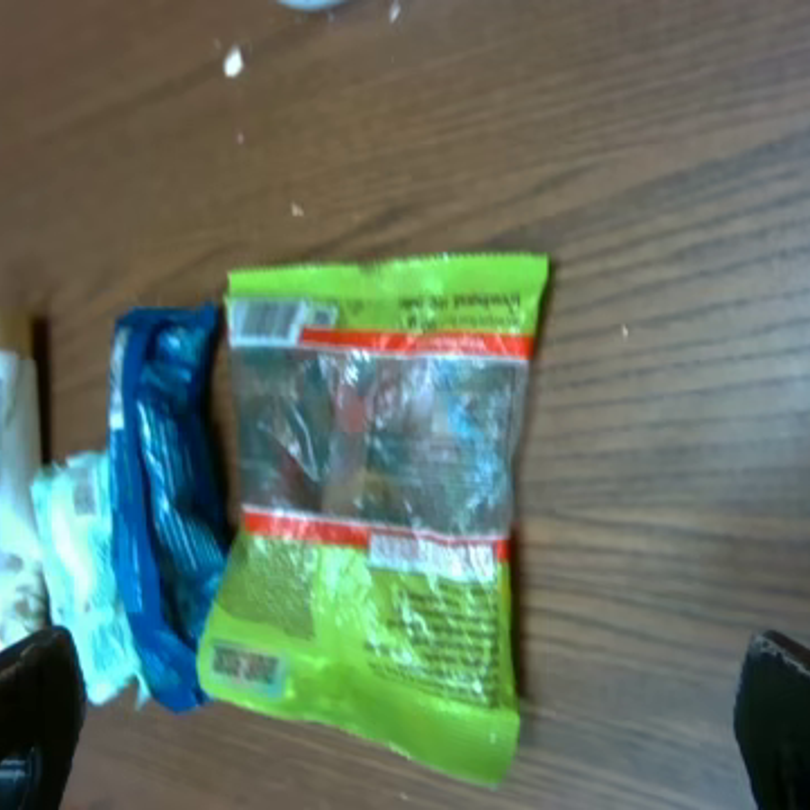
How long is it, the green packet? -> 175mm.
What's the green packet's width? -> 104mm.
